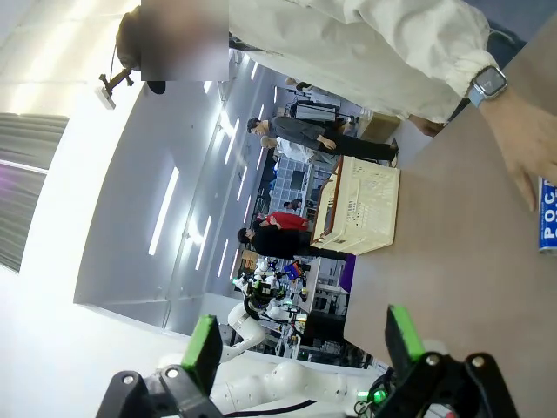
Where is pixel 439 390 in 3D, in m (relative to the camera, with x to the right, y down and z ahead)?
(0.055, 0.056, 0.083)

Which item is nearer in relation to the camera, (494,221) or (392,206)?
(494,221)

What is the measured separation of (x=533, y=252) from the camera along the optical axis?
345 mm

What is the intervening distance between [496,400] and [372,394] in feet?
2.79

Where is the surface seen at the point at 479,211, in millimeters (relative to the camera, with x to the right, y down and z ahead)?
(404, -15, 528)

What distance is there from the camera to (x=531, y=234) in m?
0.36

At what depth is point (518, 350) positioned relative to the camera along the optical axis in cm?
31.9

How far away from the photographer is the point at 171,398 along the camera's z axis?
0.09 metres

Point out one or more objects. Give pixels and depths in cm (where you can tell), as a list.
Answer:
- can (548,223)
- basket (360,209): 87.6 cm

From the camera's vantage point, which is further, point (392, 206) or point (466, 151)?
point (392, 206)

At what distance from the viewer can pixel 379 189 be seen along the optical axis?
88.9 centimetres

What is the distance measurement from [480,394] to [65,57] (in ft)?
11.35

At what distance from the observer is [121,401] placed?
0.256 ft

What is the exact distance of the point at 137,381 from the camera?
8.6 centimetres

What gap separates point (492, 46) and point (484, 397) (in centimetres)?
74.5

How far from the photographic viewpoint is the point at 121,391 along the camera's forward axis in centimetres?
8.2

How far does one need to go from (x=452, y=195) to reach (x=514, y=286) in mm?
327
